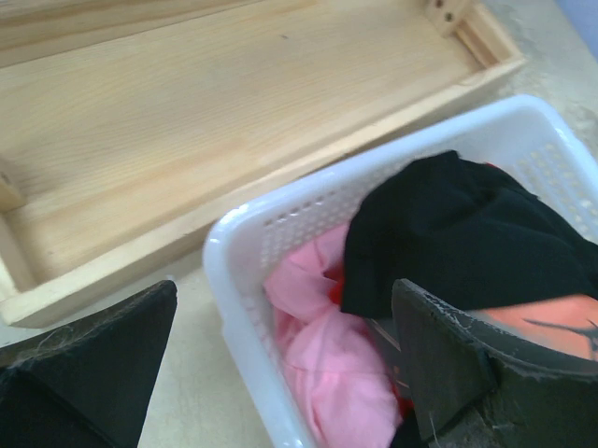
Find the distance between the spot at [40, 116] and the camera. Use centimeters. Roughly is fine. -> Its depth is about 31 centimeters.
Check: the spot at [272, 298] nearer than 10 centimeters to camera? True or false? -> false
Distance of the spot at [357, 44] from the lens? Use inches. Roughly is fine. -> Around 17 inches.
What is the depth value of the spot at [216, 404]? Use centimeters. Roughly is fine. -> 28 centimeters from the camera.
